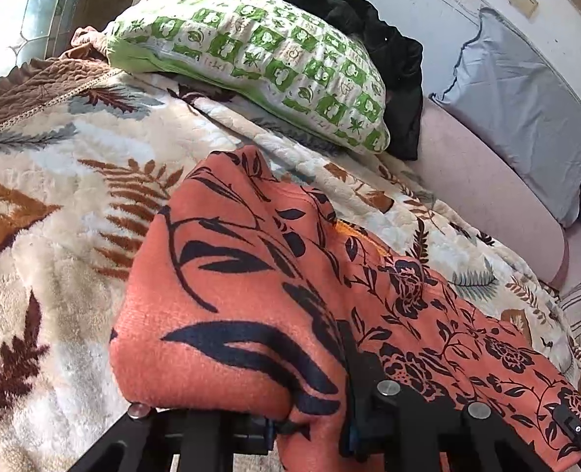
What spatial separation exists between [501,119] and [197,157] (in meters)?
0.754

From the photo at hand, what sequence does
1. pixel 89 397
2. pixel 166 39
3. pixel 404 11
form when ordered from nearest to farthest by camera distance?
pixel 89 397 → pixel 166 39 → pixel 404 11

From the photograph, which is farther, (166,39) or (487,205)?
(487,205)

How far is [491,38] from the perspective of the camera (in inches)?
21.00

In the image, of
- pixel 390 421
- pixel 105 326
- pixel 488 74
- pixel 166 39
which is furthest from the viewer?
pixel 488 74

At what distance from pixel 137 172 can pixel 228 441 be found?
25.5cm

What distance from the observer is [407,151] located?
561 millimetres

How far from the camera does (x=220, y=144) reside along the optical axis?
1.149 ft

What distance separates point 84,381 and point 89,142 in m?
0.242

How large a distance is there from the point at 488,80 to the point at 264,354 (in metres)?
0.845

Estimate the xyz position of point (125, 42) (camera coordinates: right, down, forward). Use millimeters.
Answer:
(-248, -291, 330)

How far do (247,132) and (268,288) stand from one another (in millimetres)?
341

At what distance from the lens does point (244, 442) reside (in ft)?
0.207

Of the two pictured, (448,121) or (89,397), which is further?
(448,121)

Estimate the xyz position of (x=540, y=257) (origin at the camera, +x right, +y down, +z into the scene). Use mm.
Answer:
(695, 50, 626)

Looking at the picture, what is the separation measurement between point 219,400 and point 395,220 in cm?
42.6

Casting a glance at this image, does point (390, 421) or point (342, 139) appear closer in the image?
point (390, 421)

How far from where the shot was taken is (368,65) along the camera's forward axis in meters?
0.457

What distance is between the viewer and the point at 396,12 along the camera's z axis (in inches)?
25.35

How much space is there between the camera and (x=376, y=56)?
0.528 meters

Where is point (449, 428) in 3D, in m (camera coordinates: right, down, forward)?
(0.041, 0.049, 0.058)

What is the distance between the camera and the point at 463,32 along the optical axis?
0.614 m

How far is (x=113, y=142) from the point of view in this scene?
26.9 centimetres
